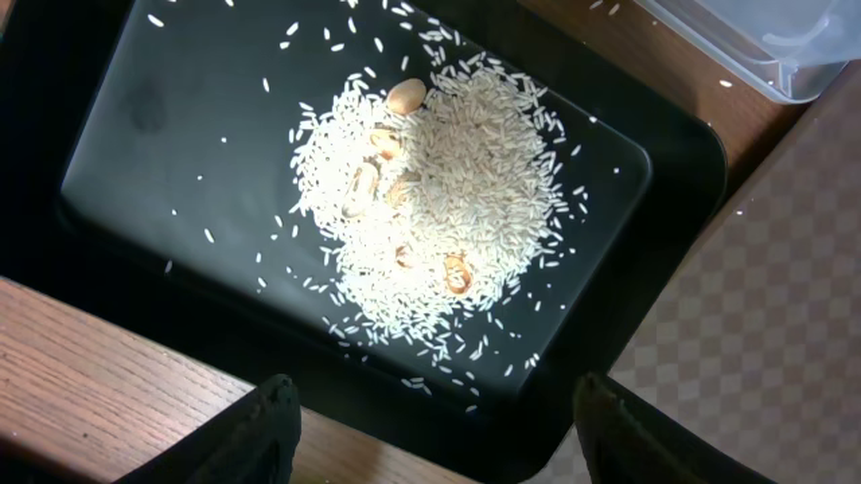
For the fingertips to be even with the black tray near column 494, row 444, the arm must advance 9 cm.
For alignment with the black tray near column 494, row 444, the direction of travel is right.
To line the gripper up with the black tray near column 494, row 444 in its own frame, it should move 3 cm to the right and 12 cm down.
